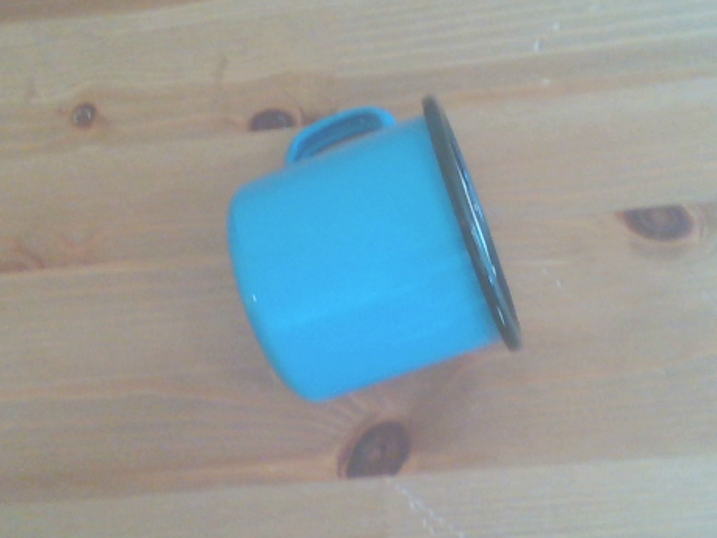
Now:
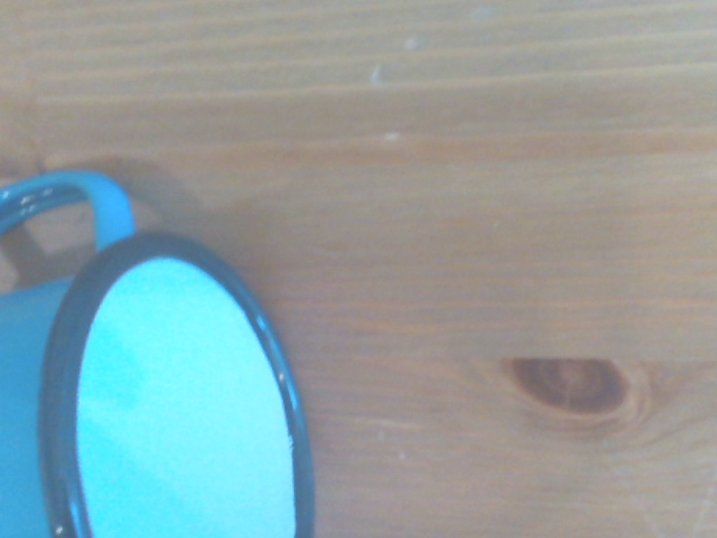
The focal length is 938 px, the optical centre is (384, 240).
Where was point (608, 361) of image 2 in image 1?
[680, 205]
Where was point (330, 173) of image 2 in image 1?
[509, 105]
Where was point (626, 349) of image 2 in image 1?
[689, 195]
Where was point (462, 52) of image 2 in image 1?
[584, 32]
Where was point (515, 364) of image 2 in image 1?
[625, 214]
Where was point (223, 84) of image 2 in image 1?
[445, 58]
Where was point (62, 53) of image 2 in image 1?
[350, 47]
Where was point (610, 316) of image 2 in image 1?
[678, 176]
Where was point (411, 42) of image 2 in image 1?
[555, 28]
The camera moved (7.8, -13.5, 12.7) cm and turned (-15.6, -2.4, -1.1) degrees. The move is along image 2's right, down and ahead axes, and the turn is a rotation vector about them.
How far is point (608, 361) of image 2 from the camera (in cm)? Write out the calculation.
In image 1: (680, 205)
Lens distortion: small
Without the rotation = (680, 205) rotated by (15.6, 2.4, 1.1) degrees = (743, -56)
Parallax in y = -56 - 361 = -417 px
Pixels from centre = -56 - 240 = -296 px
Depth = (focal length · move down - pixels from centre · move ahead) / parallax = (938 · (-13.5) - (-296) · 12.7) / (-417) = (-12663 - (-3759.2)) / (-417) = -8903.8 / (-417) = 21.4 cm
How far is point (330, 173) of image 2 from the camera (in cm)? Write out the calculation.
In image 1: (509, 105)
Lens distortion: small
Without the rotation = (509, 105) rotated by (15.6, 2.4, 1.1) degrees = (567, -172)
Parallax in y = -172 - 173 = -345 px
Pixels from centre = -172 - 240 = -412 px
Depth = (focal length · move down - pixels from centre · move ahead) / parallax = (938 · (-13.5) - (-412) · 12.7) / (-345) = (-12663 - (-5232.4)) / (-345) = -7430.6 / (-345) = 21.5 cm
